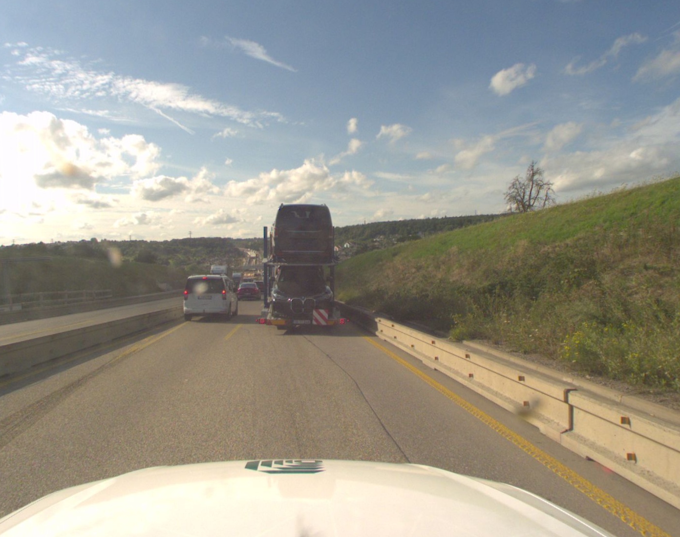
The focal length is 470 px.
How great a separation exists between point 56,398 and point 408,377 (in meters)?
5.03

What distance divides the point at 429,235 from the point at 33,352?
161 ft

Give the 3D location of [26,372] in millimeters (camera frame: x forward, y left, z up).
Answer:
(7384, 5370, -1756)

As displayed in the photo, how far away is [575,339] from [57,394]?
7.55 metres

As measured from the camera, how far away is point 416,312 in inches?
692

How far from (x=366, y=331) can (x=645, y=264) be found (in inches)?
361

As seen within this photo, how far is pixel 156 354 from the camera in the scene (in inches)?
377

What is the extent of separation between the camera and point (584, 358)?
24.7 ft

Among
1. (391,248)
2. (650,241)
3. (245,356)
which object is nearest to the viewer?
(245,356)

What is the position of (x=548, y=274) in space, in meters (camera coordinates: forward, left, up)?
(17.50, -7.00, -0.23)

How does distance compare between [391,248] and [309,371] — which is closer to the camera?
[309,371]

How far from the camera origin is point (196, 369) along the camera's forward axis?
26.0 ft

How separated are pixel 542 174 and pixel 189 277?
74.5 m

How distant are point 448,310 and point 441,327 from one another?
3.78 ft

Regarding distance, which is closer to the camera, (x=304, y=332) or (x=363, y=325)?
(x=304, y=332)

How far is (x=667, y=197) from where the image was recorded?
2156cm

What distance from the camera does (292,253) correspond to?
13.9 m

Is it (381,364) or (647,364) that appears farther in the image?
(381,364)

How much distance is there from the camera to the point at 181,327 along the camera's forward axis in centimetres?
1560

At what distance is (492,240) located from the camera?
3401cm

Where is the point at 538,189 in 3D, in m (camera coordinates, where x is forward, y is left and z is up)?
(78.55, -29.88, 11.96)

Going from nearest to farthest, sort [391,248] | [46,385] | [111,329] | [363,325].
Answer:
[46,385]
[111,329]
[363,325]
[391,248]

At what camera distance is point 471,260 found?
2873 cm
